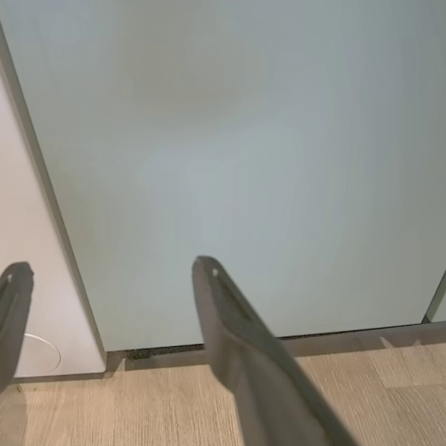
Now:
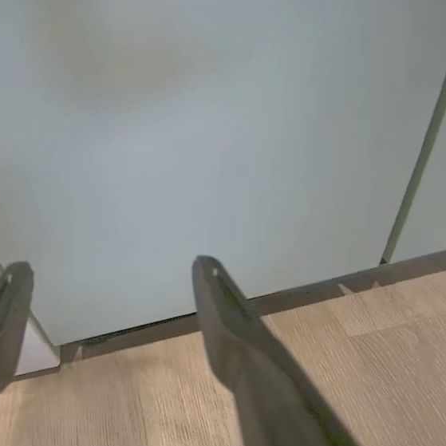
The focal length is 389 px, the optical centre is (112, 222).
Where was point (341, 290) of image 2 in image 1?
[382, 343]
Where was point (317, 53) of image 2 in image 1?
[380, 121]
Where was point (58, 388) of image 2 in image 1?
[101, 393]
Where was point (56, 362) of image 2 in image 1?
[102, 368]
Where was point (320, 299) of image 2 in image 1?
[360, 349]
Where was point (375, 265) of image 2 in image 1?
[418, 321]
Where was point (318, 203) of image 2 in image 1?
[368, 252]
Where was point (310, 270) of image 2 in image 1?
[354, 316]
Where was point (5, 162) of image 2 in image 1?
[103, 180]
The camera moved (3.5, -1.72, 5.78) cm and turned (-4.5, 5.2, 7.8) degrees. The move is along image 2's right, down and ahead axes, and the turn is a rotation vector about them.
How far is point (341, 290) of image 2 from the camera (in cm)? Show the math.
Match in image 1: (382, 343)
Lens distortion: too large to triangulate
Estimated depth ≈ 56.0 cm
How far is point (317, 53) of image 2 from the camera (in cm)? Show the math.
Match in image 1: (380, 121)
Lens distortion: too large to triangulate
Estimated depth ≈ 27.7 cm
